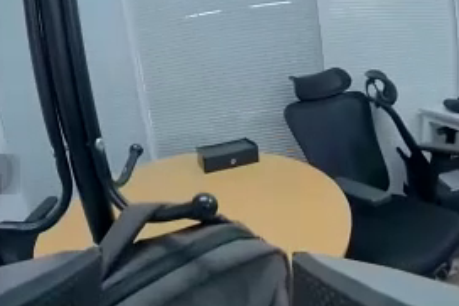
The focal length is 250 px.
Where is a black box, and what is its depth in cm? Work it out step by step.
Location: (228, 154)
Endpoints: (198, 161), (259, 149)
Apparent span = sqrt((259 - 198)^2 + (161 - 149)^2) = 62 px
True span ≈ 25.7 cm
Distance from the camera = focal length * true span / apparent span = 250 * 25.7 / 62 = 103.6 cm
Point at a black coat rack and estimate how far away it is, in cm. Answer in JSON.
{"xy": [58, 46], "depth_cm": 21.0}
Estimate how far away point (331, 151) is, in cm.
108.3
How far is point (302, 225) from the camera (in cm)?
58.8
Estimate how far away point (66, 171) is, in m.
0.234
